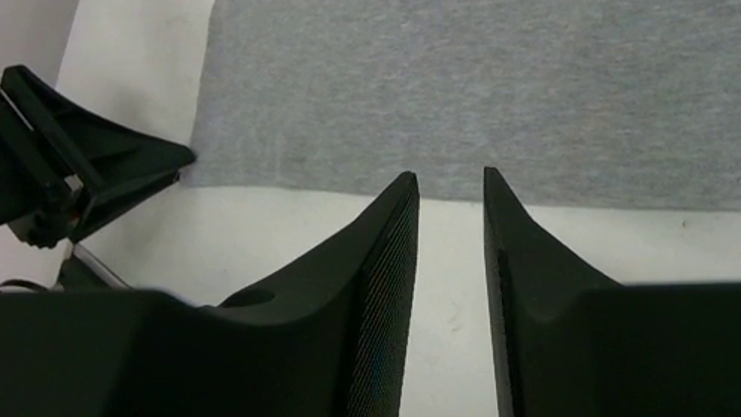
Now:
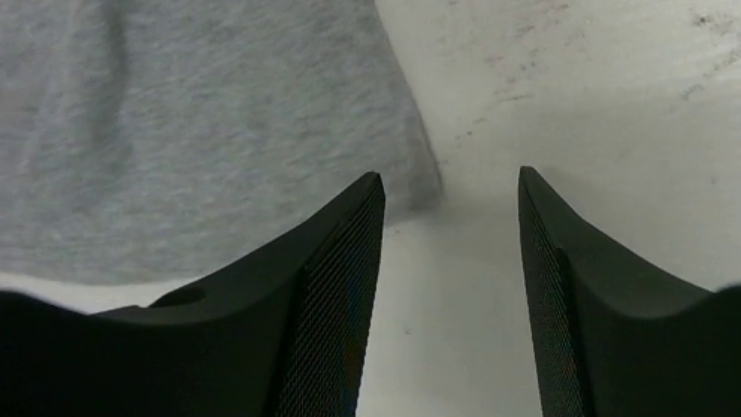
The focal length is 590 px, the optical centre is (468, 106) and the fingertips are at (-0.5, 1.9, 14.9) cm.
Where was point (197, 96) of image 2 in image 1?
[676, 56]
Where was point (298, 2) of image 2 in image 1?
out of view
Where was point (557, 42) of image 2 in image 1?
out of view
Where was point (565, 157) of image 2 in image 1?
out of view
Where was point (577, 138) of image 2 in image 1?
out of view
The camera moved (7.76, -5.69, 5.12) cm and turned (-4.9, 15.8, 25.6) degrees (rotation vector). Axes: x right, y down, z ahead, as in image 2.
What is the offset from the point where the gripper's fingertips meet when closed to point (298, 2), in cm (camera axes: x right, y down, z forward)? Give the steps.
Same point in image 1: out of view, so can't triangulate
Depth by eye ≈ 18.6 cm
Right of the camera = (x - centre x) × depth / focal length = (298 - 468) × 18.6 / 590 = -5.4 cm
Down from the camera = (y - centre y) × depth / focal length = (2 - 106) × 18.6 / 590 = -3.3 cm
Offset = (right, down, depth) - fingertips = (-5.4, -3.3, 18.6) - (-0.5, 1.9, 14.9) = (-4.9, -5.2, 3.7) cm
Between the fingers? no
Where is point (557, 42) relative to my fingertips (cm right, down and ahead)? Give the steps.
Same point in image 1: out of view, so can't triangulate
Depth by eye ≈ 16.0 cm
Right of the camera = (x - centre x) × depth / focal length = (557 - 468) × 16.0 / 590 = 2.4 cm
Down from the camera = (y - centre y) × depth / focal length = (42 - 106) × 16.0 / 590 = -1.7 cm
Offset = (right, down, depth) - fingertips = (2.4, -1.7, 16.0) - (-0.5, 1.9, 14.9) = (2.9, -3.6, 1.1) cm
Between the fingers? no
